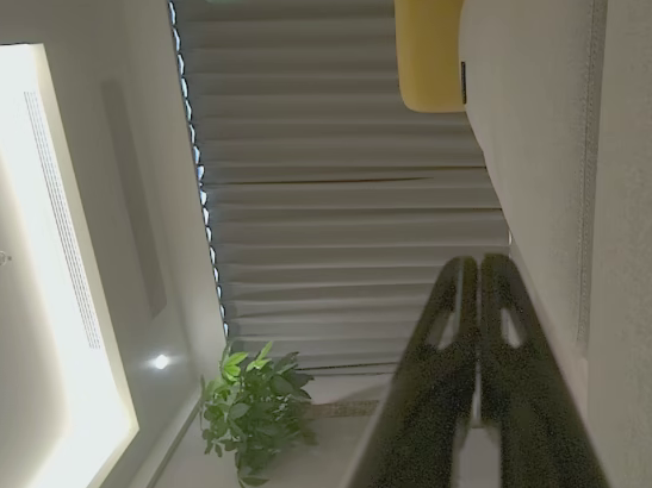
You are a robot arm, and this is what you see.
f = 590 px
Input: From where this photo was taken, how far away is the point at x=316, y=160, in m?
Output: 4.08 m
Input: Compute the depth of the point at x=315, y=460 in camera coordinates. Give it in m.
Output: 3.80 m
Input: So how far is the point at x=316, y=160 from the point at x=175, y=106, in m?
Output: 0.93 m
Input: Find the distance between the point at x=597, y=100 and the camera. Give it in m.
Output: 0.56 m
